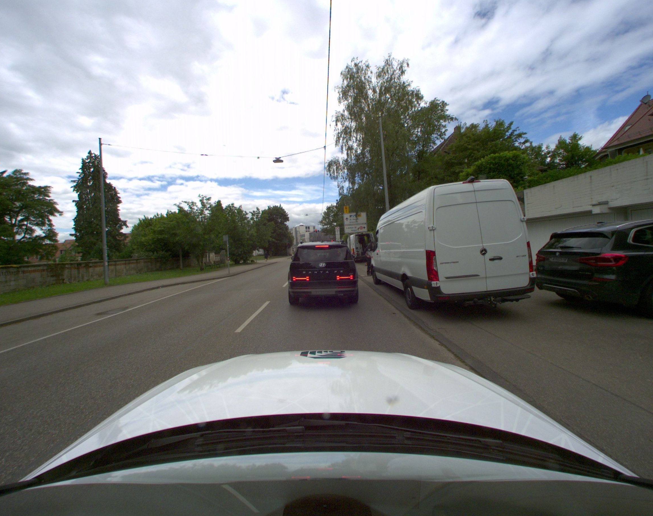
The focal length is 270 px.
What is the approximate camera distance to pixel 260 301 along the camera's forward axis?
322 inches

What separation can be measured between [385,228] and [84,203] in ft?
180

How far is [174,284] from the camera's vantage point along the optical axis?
50.5 feet

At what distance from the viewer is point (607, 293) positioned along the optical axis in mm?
4805

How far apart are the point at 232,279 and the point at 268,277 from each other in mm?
2892

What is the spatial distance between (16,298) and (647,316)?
1936 centimetres

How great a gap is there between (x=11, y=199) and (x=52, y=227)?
6.38 m

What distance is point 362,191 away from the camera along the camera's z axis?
21494mm

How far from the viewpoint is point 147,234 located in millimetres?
28253

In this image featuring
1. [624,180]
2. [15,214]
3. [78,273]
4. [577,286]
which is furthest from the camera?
[15,214]

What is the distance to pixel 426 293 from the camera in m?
5.45

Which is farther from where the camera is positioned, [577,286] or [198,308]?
[198,308]

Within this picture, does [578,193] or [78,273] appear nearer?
[578,193]

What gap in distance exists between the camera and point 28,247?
123 ft

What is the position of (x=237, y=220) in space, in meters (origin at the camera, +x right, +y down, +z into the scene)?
(-10.62, -4.38, 32.02)

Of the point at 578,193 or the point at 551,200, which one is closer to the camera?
the point at 578,193

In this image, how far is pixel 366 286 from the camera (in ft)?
34.9

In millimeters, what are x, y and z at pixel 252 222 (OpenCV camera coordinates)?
(-9748, -4674, 35583)

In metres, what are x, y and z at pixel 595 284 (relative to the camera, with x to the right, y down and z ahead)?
(4.64, 0.44, 4.89)

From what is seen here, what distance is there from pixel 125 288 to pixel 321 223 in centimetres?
5192

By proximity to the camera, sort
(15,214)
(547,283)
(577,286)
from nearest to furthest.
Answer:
(577,286) < (547,283) < (15,214)

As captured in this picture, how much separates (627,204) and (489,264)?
734cm

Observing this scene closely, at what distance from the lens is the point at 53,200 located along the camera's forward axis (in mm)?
40611
